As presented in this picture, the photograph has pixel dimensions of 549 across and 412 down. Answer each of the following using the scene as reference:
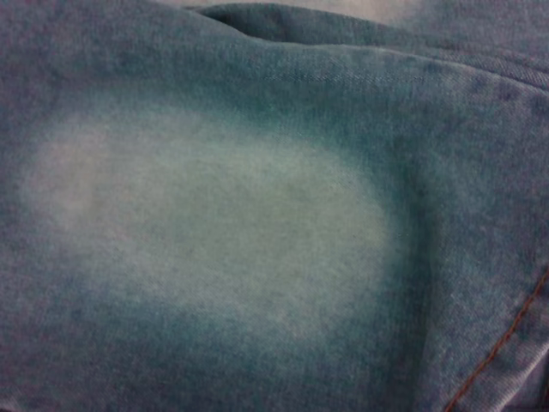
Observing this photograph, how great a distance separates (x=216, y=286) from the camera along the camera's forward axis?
0.219 m

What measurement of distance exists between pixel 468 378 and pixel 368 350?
37mm

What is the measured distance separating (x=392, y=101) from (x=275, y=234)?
0.245 ft

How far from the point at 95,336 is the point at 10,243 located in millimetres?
60

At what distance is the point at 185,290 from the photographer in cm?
21.9

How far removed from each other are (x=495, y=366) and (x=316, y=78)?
13.3 cm

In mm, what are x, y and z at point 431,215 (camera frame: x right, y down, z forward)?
(62, 4, 214)

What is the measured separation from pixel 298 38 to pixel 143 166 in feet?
0.302

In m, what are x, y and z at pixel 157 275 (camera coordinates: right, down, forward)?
(-0.053, 0.029, 0.223)

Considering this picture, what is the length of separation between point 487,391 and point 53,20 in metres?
0.239

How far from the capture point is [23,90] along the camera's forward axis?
0.247 m

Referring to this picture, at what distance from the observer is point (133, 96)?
9.58 inches

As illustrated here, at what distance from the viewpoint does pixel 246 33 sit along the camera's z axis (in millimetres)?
241

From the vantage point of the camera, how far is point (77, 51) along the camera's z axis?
0.238 metres

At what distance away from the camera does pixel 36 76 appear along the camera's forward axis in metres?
0.245

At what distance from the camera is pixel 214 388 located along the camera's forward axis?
0.673 feet

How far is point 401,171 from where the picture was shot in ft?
0.733

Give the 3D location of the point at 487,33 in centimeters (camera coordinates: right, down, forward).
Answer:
(9.7, -8.1, 24.5)
